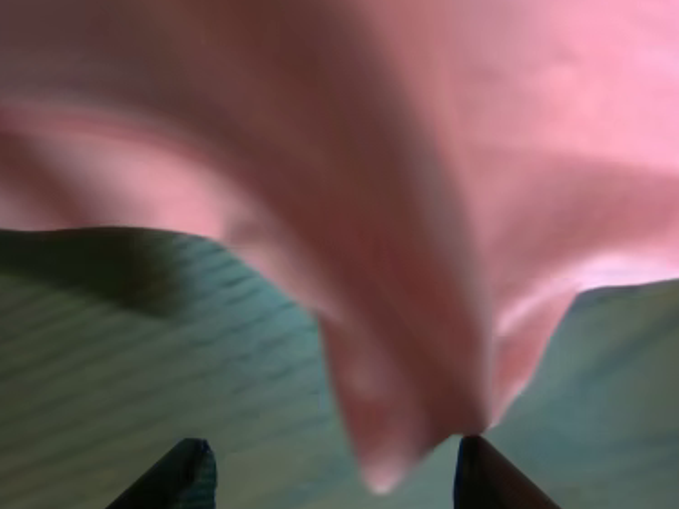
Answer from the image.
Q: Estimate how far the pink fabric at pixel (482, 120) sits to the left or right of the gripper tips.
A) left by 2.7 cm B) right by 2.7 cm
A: B
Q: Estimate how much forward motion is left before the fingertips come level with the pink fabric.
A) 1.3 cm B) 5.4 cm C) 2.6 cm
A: C
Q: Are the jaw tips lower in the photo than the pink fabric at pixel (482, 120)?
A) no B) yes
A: B
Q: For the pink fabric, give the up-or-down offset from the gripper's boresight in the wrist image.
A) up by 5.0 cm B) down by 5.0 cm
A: A
